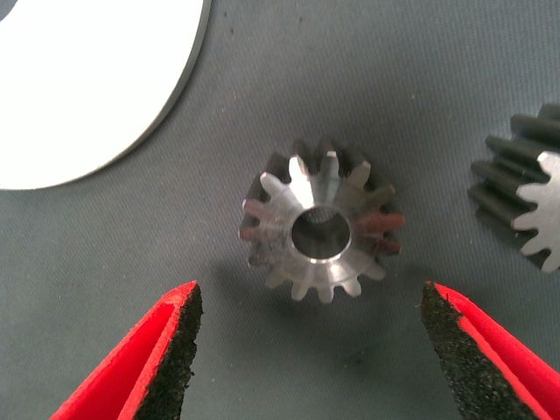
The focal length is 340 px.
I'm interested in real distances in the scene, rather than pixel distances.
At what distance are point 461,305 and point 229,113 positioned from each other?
3.21 inches

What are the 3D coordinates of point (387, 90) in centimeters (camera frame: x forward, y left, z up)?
(9.4, -3.0, 3.5)

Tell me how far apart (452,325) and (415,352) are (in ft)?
0.17

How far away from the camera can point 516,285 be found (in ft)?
0.37

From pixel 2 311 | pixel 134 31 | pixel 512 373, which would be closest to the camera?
pixel 512 373

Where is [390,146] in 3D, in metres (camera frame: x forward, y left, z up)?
(0.100, -0.032, 0.021)

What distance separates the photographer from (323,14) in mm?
89

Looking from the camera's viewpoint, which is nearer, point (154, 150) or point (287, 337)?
point (154, 150)

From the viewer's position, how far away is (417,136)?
0.10 m

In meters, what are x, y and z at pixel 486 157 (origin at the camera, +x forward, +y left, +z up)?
(0.099, -0.060, 0.017)

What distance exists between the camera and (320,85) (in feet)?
0.31

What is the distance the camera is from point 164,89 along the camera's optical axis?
0.307ft

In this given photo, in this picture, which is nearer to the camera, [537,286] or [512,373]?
[512,373]

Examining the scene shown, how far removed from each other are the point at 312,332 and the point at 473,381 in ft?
0.20

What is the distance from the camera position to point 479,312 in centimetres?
8.0

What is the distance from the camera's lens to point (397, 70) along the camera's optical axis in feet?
0.30

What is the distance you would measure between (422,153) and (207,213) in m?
0.07

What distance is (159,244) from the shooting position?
11.6 cm

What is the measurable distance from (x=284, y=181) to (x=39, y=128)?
0.07 meters

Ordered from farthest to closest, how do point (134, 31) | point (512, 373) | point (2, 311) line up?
point (2, 311), point (134, 31), point (512, 373)

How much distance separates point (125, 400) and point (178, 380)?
13mm

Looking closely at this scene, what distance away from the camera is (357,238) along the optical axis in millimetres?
85

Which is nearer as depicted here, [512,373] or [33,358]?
[512,373]
